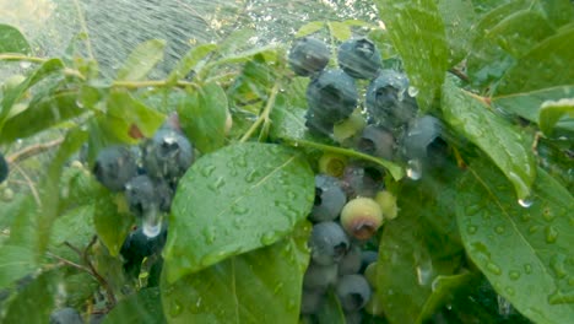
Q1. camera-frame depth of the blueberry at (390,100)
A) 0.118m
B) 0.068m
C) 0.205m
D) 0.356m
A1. D) 0.356m

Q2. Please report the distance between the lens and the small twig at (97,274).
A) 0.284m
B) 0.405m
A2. B) 0.405m

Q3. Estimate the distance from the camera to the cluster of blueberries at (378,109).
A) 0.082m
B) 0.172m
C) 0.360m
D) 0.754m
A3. C) 0.360m

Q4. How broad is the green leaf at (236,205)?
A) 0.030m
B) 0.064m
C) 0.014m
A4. A) 0.030m

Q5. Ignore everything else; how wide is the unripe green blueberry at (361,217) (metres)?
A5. 0.012m.

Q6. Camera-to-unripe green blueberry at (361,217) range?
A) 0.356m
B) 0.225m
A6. A) 0.356m

